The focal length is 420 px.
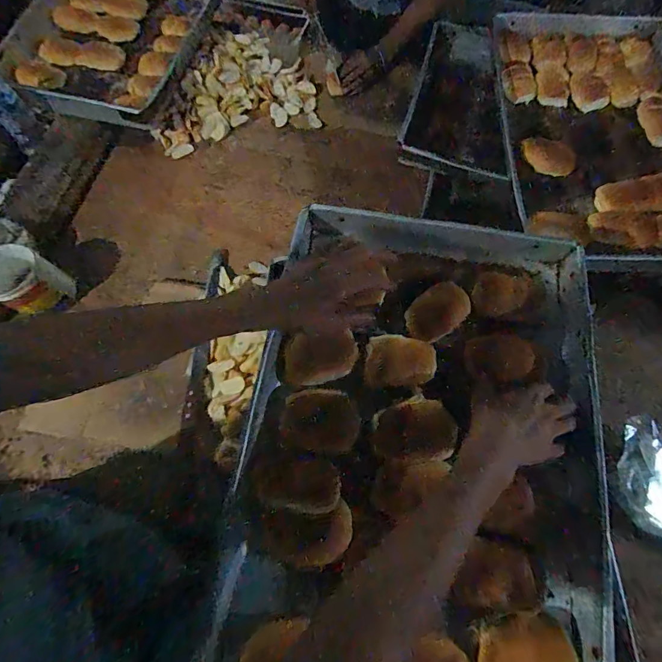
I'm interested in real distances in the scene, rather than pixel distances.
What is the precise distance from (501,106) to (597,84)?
217mm

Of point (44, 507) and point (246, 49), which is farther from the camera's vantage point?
point (246, 49)

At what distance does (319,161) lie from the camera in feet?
3.031

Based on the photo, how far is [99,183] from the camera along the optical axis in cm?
94.4

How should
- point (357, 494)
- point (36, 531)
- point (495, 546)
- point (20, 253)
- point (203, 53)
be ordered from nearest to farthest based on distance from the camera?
point (495, 546) < point (357, 494) < point (36, 531) < point (20, 253) < point (203, 53)

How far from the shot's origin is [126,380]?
33.01 inches

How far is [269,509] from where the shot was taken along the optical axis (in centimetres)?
52.5

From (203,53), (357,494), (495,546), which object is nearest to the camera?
(495,546)

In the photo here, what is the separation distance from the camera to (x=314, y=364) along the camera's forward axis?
0.558m

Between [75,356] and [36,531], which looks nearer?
[36,531]

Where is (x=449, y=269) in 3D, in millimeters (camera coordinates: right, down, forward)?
(172, -90, 583)

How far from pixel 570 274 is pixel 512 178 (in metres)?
0.283

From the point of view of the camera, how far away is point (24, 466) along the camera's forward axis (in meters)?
0.785

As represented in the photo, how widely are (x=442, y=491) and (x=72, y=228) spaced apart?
0.937 m

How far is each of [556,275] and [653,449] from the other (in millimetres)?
330

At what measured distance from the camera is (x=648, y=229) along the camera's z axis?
27.13 inches

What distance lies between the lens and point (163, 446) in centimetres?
79.1

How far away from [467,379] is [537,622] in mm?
256

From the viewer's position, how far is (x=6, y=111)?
895 mm

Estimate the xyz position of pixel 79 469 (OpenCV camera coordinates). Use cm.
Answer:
(-43.3, 23.7, 78.7)

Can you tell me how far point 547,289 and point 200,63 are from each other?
87.3 cm

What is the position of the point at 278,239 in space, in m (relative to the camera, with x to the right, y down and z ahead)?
(-0.113, -0.211, 0.941)

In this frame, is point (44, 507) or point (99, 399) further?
point (99, 399)
